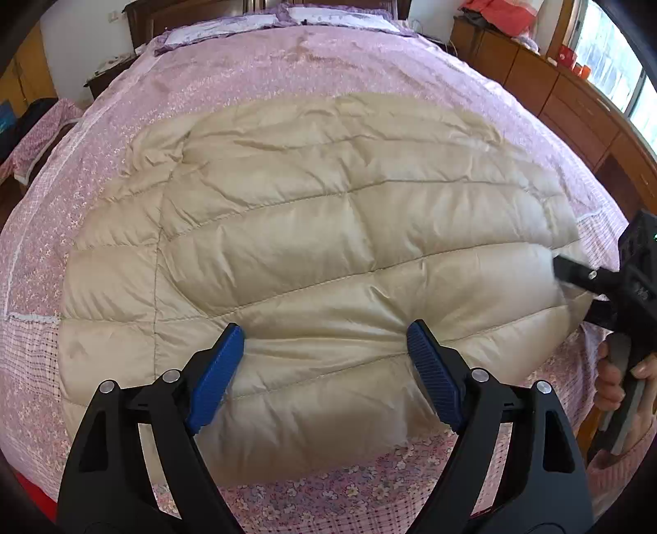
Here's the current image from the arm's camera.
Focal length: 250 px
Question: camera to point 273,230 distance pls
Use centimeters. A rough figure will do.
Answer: 16

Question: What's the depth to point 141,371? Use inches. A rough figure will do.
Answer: 5

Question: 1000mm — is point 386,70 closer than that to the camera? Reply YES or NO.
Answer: YES

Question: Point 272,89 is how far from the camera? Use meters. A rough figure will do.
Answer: 0.34

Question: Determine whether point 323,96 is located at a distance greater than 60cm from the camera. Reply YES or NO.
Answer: NO

